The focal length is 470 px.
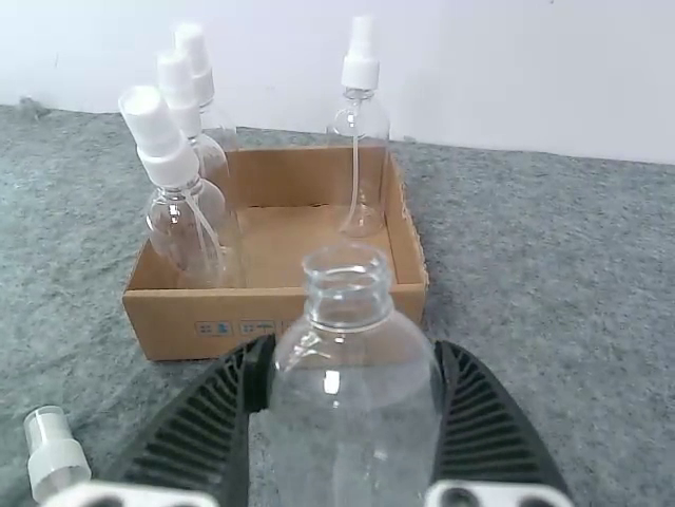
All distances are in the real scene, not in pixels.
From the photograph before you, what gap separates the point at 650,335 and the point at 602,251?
83 mm

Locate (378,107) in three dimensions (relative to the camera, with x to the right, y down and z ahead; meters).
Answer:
(0.021, -0.102, 0.331)

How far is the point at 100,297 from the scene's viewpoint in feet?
1.07

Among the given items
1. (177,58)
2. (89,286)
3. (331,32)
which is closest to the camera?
(177,58)

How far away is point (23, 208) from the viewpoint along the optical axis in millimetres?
406

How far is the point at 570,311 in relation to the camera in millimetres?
322

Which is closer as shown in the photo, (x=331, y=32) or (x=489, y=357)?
(x=489, y=357)

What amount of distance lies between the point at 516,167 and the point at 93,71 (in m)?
0.46

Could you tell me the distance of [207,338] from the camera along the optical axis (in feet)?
0.88

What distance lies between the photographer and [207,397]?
0.10m

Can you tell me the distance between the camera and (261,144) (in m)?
0.50

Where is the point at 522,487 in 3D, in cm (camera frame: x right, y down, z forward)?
(2.8, 3.7, 7.6)

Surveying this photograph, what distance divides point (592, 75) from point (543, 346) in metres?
0.27

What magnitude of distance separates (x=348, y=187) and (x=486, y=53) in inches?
7.43

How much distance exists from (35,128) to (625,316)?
60.0cm

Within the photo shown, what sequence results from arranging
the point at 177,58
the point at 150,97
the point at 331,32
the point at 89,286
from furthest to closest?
the point at 331,32 > the point at 89,286 > the point at 177,58 > the point at 150,97

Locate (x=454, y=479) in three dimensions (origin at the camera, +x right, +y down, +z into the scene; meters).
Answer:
(0.018, 0.038, 0.082)

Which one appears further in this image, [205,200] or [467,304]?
[467,304]

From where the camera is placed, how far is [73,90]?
1.755 ft

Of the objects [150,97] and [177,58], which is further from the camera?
[177,58]

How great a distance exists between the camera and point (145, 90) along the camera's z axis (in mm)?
200

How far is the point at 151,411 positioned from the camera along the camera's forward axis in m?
0.26

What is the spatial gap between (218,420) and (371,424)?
0.113 feet
